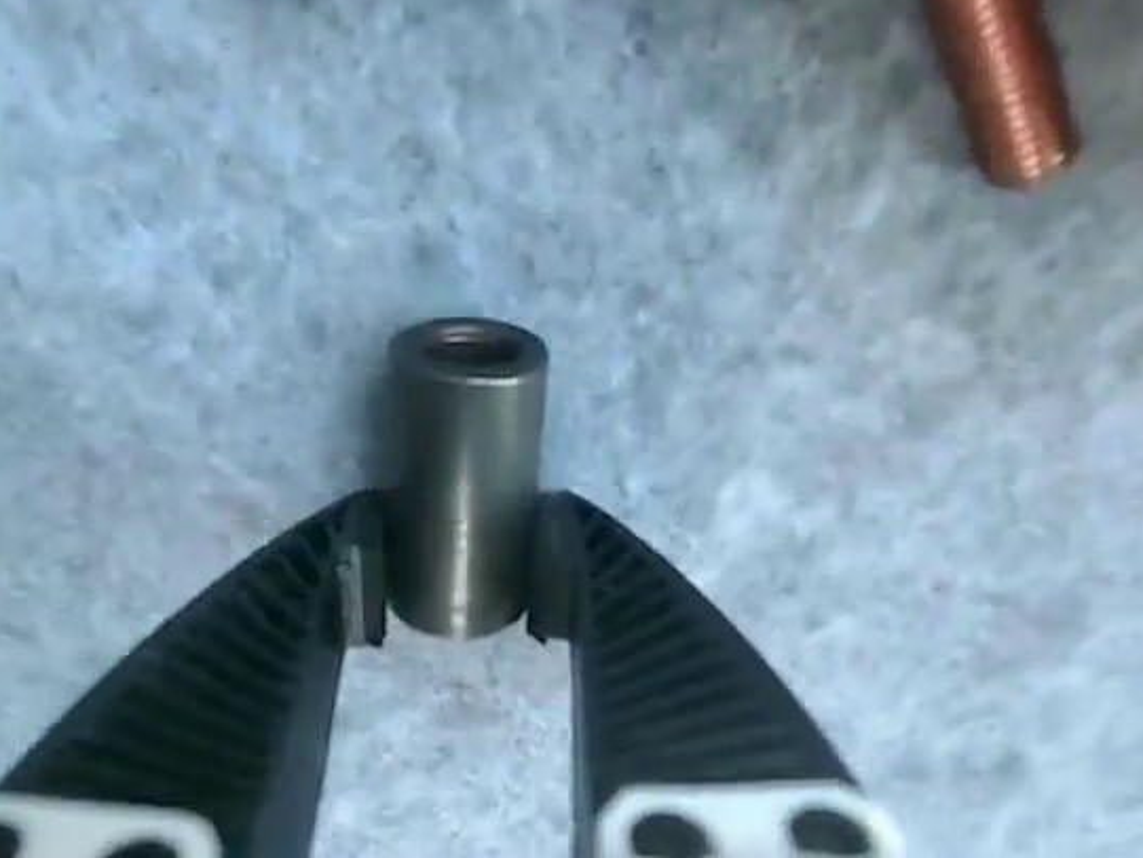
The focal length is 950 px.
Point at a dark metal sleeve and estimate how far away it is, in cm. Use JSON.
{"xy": [467, 470], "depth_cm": 10.2}
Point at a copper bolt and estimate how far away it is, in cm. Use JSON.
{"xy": [977, 43], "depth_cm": 9.1}
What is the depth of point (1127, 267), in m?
0.105
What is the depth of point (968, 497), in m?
0.116
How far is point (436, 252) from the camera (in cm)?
10.6
